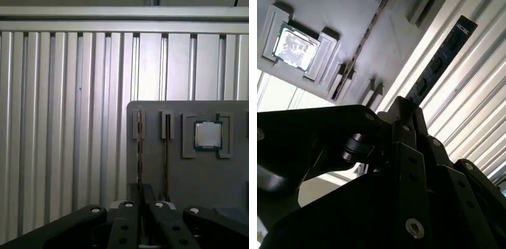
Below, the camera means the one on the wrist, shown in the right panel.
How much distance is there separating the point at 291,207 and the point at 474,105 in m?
0.264

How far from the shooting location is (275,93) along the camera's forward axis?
0.929 ft

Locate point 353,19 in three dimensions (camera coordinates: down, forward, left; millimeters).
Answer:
(-102, 232, 26)

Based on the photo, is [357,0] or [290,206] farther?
[357,0]

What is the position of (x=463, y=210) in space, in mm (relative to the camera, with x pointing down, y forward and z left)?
(27, 75, -26)

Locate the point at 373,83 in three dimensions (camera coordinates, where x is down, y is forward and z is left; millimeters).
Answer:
(-45, 265, 8)

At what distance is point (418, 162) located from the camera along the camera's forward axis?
0.299 ft

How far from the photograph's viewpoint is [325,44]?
0.237 m

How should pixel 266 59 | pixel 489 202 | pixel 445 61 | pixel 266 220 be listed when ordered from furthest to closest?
1. pixel 266 59
2. pixel 445 61
3. pixel 489 202
4. pixel 266 220

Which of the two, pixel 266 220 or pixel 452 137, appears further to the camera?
pixel 452 137

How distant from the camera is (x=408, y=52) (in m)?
0.251

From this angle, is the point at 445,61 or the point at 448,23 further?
the point at 448,23

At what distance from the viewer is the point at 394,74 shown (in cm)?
26.5

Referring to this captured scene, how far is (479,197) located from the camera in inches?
3.99

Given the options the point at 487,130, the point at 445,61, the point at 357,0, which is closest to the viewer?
the point at 445,61

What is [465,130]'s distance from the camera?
31.1 centimetres

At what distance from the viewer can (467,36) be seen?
0.400 feet

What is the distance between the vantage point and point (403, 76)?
10.56 inches

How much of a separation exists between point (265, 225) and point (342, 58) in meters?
0.212

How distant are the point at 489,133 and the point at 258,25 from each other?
29.5 cm

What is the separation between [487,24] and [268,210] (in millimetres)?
253

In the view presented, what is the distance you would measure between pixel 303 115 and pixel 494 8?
0.739 ft

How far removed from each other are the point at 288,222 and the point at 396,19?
0.216 m
